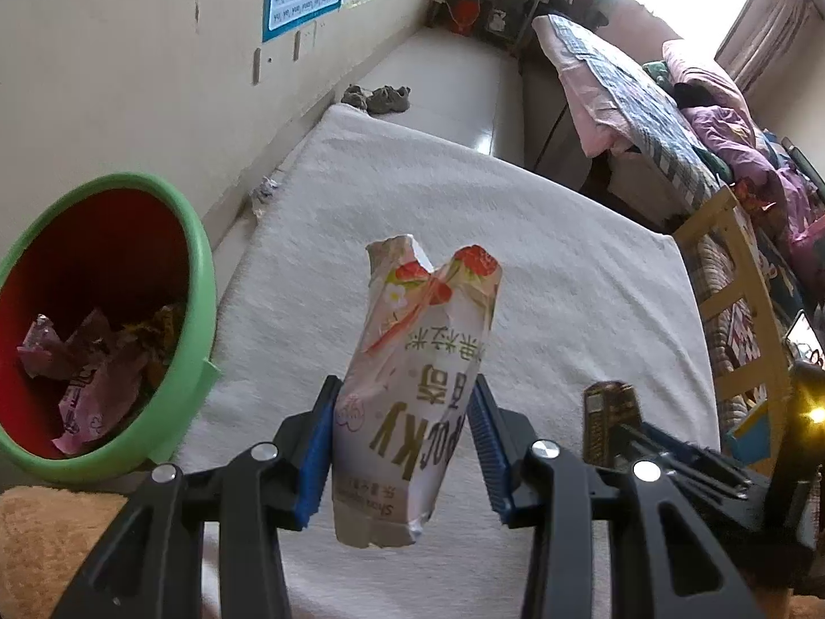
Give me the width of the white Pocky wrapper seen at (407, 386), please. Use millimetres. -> 38
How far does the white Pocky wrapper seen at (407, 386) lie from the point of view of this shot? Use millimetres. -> 91
